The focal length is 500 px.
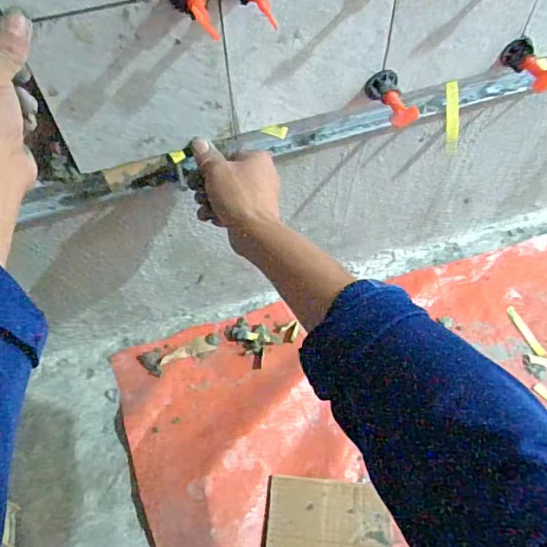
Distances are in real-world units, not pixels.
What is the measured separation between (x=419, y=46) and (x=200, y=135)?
224 millimetres

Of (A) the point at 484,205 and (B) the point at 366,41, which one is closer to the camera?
(B) the point at 366,41

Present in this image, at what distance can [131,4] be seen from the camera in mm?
346

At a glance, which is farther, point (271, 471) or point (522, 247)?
point (522, 247)

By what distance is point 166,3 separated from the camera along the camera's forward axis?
0.352 m

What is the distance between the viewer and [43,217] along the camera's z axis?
513 mm

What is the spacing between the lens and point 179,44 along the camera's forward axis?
0.382 m

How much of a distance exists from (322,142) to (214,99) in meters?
0.156

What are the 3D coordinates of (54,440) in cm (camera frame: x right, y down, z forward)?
(-30.3, 22.9, 71.1)

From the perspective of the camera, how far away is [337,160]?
59.3cm

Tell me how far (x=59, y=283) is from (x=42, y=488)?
0.279 metres

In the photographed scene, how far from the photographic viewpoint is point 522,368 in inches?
29.20

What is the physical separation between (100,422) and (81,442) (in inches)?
1.35

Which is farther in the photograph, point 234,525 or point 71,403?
point 71,403

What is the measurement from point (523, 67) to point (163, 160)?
373mm

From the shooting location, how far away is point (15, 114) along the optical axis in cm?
31.1

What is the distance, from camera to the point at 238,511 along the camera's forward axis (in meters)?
0.643

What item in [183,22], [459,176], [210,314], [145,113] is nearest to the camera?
[183,22]

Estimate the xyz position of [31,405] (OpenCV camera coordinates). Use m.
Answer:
(-0.347, 0.187, 0.731)

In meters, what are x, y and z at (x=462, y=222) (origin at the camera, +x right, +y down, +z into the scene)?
(0.305, -0.085, 0.817)

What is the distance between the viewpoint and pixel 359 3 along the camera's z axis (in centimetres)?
40.6

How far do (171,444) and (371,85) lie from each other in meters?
0.531

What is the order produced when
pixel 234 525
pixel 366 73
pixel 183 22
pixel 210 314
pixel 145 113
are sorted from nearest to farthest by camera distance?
pixel 183 22 → pixel 145 113 → pixel 366 73 → pixel 234 525 → pixel 210 314
